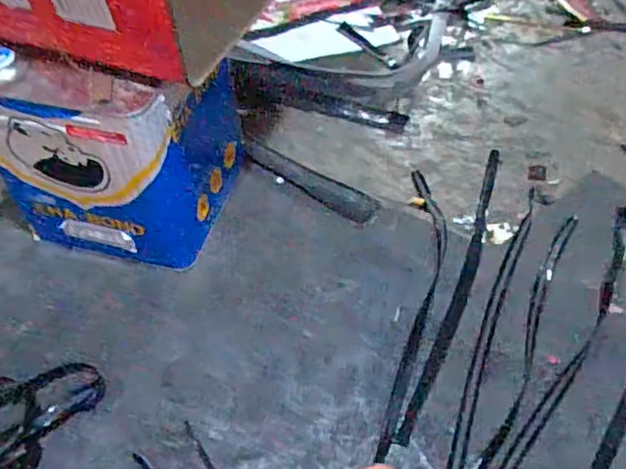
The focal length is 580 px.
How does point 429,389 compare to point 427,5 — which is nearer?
point 429,389

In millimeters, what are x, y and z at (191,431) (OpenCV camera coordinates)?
(-129, 208, 613)

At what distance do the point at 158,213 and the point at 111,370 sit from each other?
0.650 feet

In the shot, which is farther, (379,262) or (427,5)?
(427,5)

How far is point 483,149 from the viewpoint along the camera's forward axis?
91.4 centimetres

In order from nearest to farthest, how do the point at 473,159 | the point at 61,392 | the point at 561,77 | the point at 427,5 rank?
1. the point at 61,392
2. the point at 473,159
3. the point at 561,77
4. the point at 427,5

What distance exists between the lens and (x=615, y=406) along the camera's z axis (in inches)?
25.09

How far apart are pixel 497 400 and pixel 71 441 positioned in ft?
1.502

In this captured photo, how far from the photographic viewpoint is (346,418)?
0.634 metres

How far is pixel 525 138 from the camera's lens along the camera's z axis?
0.927 meters

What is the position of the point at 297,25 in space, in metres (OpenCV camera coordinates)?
(-0.029, -0.391, 1.084)

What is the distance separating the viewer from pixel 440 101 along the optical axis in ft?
3.237

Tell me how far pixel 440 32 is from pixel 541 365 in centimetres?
68.5

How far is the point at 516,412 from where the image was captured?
2.091ft

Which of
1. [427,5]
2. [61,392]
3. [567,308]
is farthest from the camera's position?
[427,5]

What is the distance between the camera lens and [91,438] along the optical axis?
1.968 ft

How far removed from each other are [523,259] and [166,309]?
46.7 cm

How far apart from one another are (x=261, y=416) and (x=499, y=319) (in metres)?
0.304

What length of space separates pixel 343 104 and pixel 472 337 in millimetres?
460

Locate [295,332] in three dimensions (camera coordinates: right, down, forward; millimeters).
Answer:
(-21, 117, 688)

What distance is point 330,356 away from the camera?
67.3 cm

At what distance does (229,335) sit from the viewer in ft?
2.289

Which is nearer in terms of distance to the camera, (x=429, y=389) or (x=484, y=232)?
(x=429, y=389)
